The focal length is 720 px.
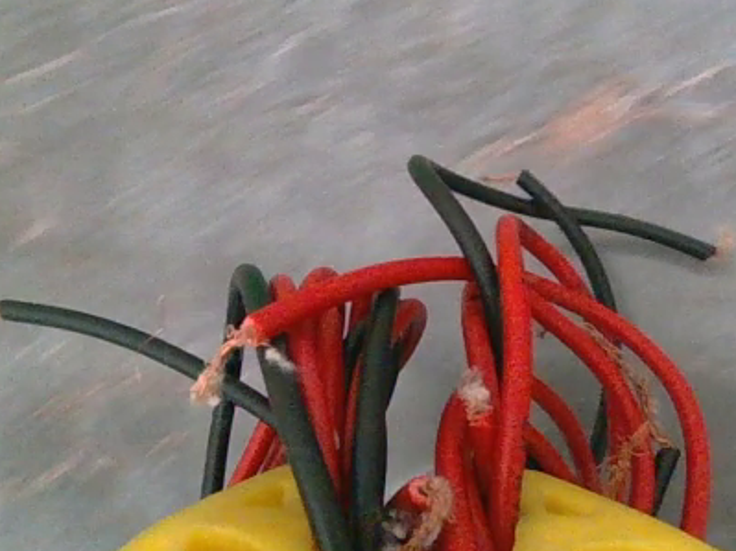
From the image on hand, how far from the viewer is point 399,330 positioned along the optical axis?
0.093m

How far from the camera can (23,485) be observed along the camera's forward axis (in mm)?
201

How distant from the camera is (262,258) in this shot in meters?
0.179

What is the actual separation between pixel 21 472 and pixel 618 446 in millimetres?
165

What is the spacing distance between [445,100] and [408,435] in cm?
7.5

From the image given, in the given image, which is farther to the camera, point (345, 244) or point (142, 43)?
point (142, 43)

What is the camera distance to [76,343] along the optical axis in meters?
0.201

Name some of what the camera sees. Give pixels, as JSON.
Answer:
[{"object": "cables", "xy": [463, 336]}]

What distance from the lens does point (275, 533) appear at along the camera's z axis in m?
0.076

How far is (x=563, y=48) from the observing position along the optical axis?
6.00 inches

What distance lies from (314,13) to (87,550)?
14.6cm

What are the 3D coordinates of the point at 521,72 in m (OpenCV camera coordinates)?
(0.034, -0.045, 0.156)

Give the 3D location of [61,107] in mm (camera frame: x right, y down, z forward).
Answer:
(-91, -50, 220)

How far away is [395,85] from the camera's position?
0.557ft

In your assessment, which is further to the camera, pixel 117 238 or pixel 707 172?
pixel 117 238

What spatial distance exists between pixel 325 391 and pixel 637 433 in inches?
1.83

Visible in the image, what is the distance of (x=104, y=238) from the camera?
203 millimetres

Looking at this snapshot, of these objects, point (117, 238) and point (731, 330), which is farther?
point (117, 238)
